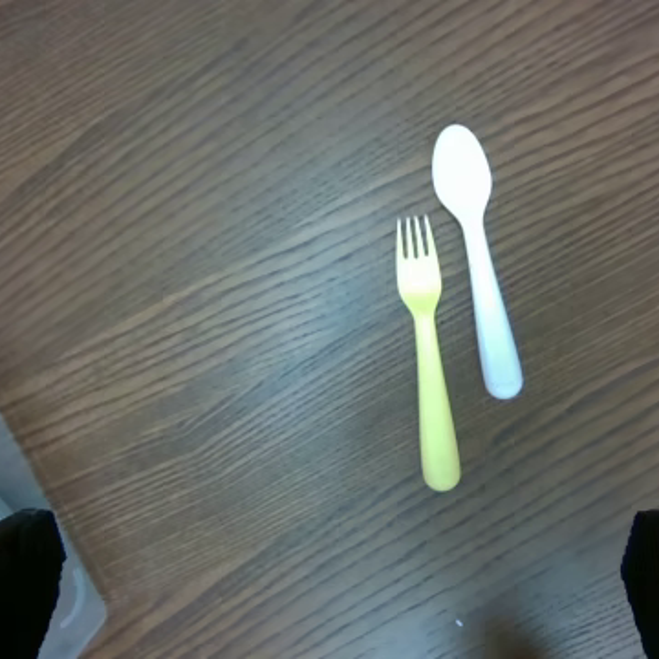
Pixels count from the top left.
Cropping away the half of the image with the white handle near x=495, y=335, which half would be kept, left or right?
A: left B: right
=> A
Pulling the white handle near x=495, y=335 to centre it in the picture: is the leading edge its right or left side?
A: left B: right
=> A
